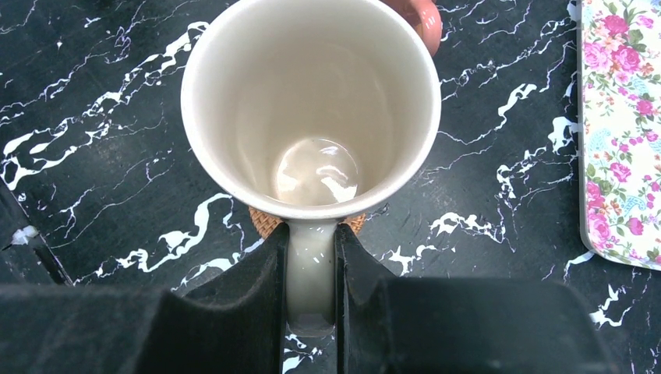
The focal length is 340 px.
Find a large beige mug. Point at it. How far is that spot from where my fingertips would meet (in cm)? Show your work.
Where the fingertips would meet: pixel (313, 230), depth ≈ 14.9 cm
Large beige mug: pixel (310, 91), depth ≈ 16.1 cm
Forward = object depth - fingertip depth = 16.1 - 14.9 = 1.2 cm
Right of the fingertips ≈ -0.2 cm
Down from the fingertips ≈ -6.5 cm
Total distance = √(forward² + right² + down²) = √(1.2² + (-0.2)² + (-6.5)²) = 6.6 cm
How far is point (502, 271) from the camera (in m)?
0.28
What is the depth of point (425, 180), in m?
0.30
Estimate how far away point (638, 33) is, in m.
0.35
